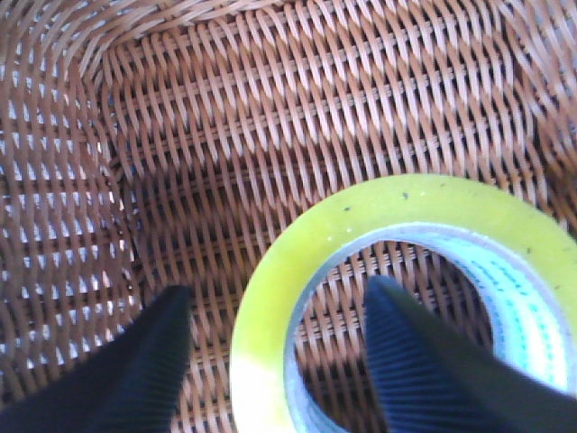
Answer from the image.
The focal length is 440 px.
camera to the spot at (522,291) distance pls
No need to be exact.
approximately 14 cm
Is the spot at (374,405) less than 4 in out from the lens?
no
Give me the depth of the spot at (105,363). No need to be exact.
approximately 8 cm
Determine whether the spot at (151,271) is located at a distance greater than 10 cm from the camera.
yes
